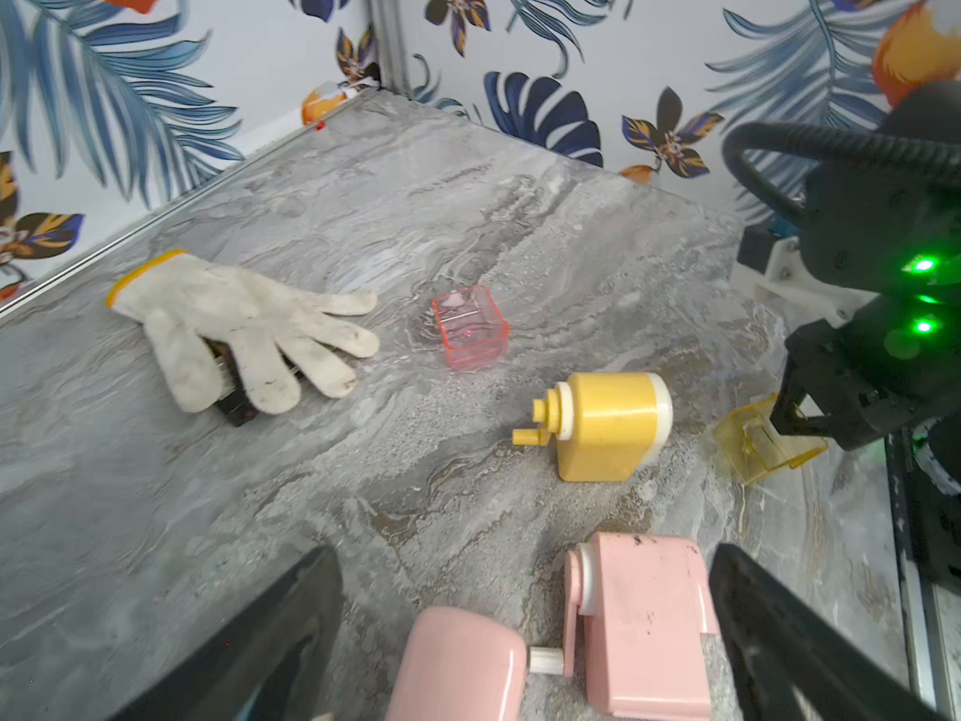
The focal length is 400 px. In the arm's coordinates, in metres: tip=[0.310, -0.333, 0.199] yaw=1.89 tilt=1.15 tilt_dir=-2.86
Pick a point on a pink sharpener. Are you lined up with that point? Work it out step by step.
Pink sharpener: pixel (640, 617)
Where the gripper would land, going straight down: (509, 627)
Error right in the image ≈ 0.069 m
Error up in the image ≈ 0.007 m
Image right, in the arm's axes = (cos(yaw), sin(yaw)) = (cos(1.89), sin(1.89)) = (-0.314, 0.949)
Image up, in the arm's axes = (-sin(yaw), cos(yaw)) = (-0.949, -0.314)
Move = error right × image right + error up × image up = 0.069 × (-0.314, 0.949) + 0.007 × (-0.949, -0.314) = (-0.028, 0.063) m
New position = tip + move = (0.310, -0.333) + (-0.028, 0.063) = (0.282, -0.270) m
Distance to move = √((-0.028)² + 0.063²) = 0.069 m
Lined up (within 0.02 m)? 0.069 ≥ 0.02, so no
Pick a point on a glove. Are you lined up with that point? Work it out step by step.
Glove: pixel (235, 331)
Where the gripper would land, going straight down: (509, 627)
Error right in the image ≈ -0.197 m
Error up in the image ≈ 0.167 m
Image right, in the arm's axes = (cos(yaw), sin(yaw)) = (cos(1.89), sin(1.89)) = (-0.314, 0.949)
Image up, in the arm's axes = (-sin(yaw), cos(yaw)) = (-0.949, -0.314)
Move = error right × image right + error up × image up = -0.197 × (-0.314, 0.949) + 0.167 × (-0.949, -0.314) = (-0.097, -0.239) m
New position = tip + move = (0.310, -0.333) + (-0.097, -0.239) = (0.213, -0.572) m
Distance to move = √((-0.097)² + (-0.239)²) = 0.258 m
Lined up (within 0.02 m)? 0.258 ≥ 0.02, so no
